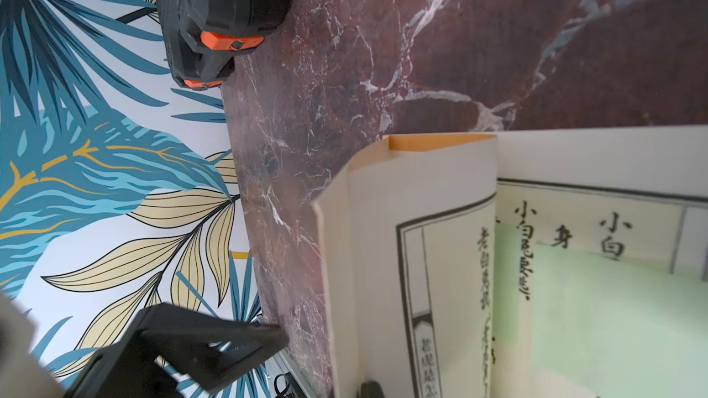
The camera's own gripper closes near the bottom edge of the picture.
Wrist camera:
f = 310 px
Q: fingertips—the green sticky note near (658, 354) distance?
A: It's 9.2 cm.
